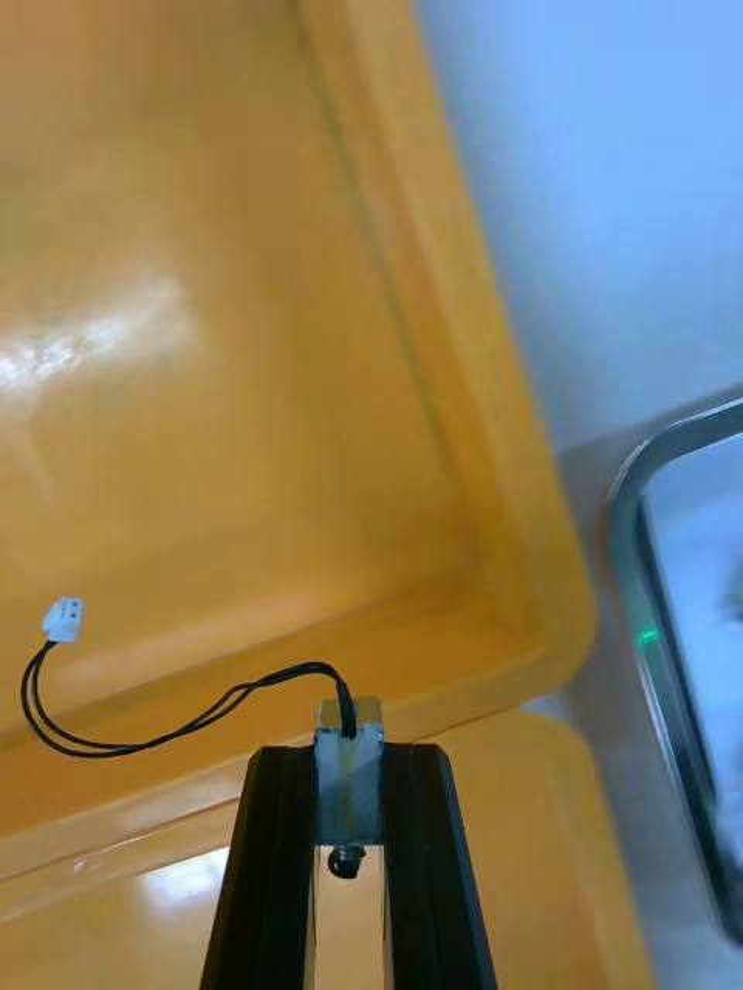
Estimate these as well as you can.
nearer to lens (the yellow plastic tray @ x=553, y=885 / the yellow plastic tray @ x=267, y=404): The yellow plastic tray @ x=267, y=404
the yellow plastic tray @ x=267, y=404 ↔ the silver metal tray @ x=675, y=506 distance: 17.0 centimetres
